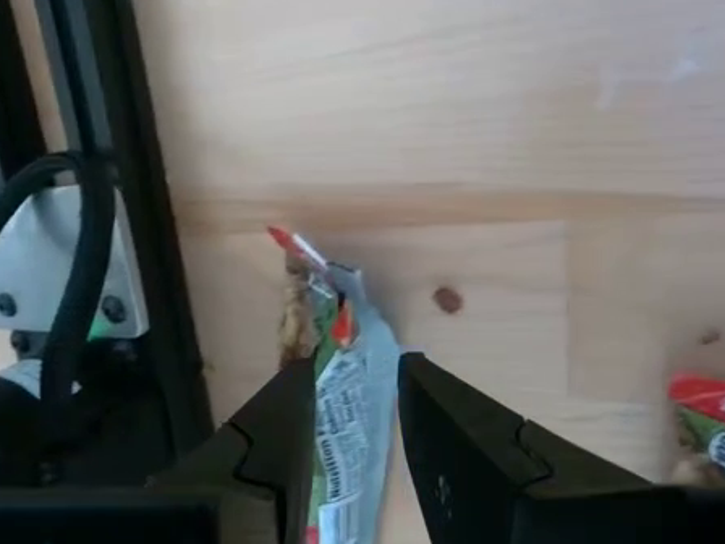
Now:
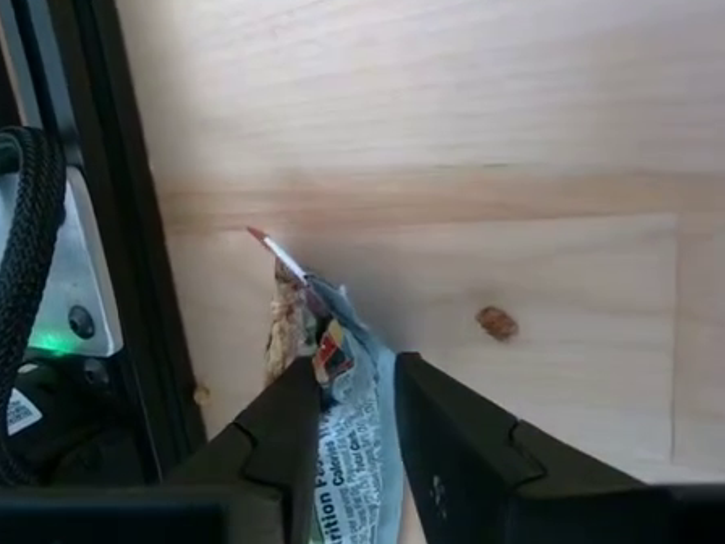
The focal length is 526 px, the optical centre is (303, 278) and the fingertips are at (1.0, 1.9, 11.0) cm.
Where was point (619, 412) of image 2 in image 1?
[532, 362]
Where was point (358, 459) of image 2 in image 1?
[349, 411]
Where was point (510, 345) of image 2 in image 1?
[457, 316]
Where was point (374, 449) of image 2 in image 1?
[362, 403]
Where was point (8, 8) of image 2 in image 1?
[56, 52]
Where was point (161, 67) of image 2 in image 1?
[178, 99]
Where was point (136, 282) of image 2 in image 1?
[156, 275]
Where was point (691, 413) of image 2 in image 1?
[581, 361]
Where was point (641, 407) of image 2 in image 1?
[547, 359]
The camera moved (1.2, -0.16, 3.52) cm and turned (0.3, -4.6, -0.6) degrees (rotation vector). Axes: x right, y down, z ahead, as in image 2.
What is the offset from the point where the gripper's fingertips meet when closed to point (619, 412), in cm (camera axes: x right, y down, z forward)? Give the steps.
Same point in image 1: (532, 362)
Lens distortion: small
Corrected for the turn = (532, 362) rotated by (-0.3, 4.6, 0.6) degrees = (583, 371)
Disparity in y = 371 − 412 = -41 px
Pixels from centre = 371 − 278 = 93 px
Depth = (focal length × move down − pixels from centre × move ahead) ÷ disparity = (526 × (-0.16) − 93 × 3.52) ÷ (-41) = (-84.16 − 327.36) ÷ (-41) = -411.52 ÷ (-41) = 10.0 cm
Right of the camera = (x − centre x) × depth ÷ focal length = (619 − 303) × 10.0 ÷ 526 = 6.0 cm
Down from the camera = (y − centre y) × depth ÷ focal length = (412 − 278) × 10.0 ÷ 526 = 2.5 cm
From the fingertips = (right, down, depth) − fingertips = (6.0, 2.5, 10.0) − (1.0, 1.9, 11.0) = (5.0, 0.6, -1.0) cm
Would the fingertips close on that exact spot? no
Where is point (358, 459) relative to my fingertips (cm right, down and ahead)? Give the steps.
Same point in image 1: (349, 411)
Lens distortion: small
Corrected for the turn = (349, 411) rotated by (-0.3, 4.6, 0.6) degrees = (391, 416)
Disparity in y = 416 − 459 = -43 px
Pixels from centre = 416 − 278 = 138 px
Depth = (focal length × move down − pixels from centre × move ahead) ÷ disparity = (526 × (-0.16) − 138 × 3.52) ÷ (-43) = (-84.16 − 485.76) ÷ (-43) = -569.92 ÷ (-43) = 13.3 cm
Right of the camera = (x − centre x) × depth ÷ focal length = (358 − 303) × 13.3 ÷ 526 = 1.4 cm
Down from the camera = (y − centre y) × depth ÷ focal length = (459 − 278) × 13.3 ÷ 526 = 4.6 cm
From the fingertips = (right, down, depth) − fingertips = (1.4, 4.6, 13.3) − (1.0, 1.9, 11.0) = (0.4, 2.7, 2.3) cm
Would the fingertips close on that exact spot? no
